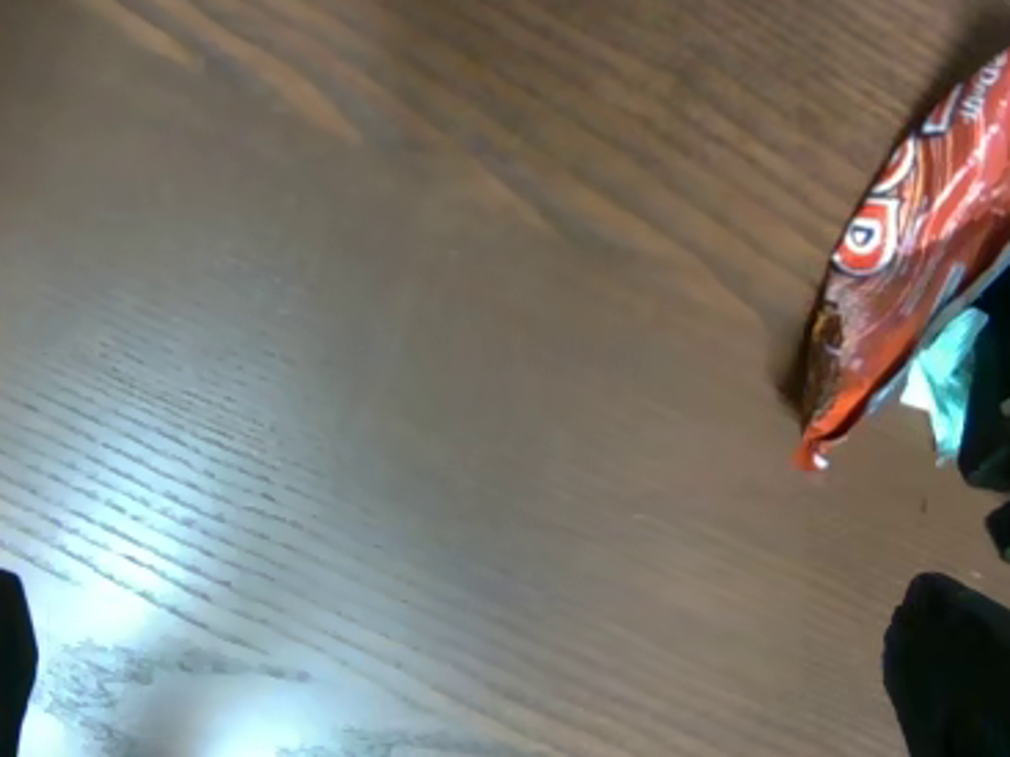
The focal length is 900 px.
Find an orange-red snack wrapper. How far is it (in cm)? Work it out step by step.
Position in the image: (956, 207)
Edge pixels: (860, 205), (967, 304)
Span in pixels = √((967 − 860)² + (304 − 205)²) = 146 px
Physical span ≈ 5.2 cm
Depth = focal length × physical span ÷ span in pixels = 900 × 5.2 ÷ 146 = 32.1 cm
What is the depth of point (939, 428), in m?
0.313
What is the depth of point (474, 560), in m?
0.329
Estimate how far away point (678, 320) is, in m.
0.330
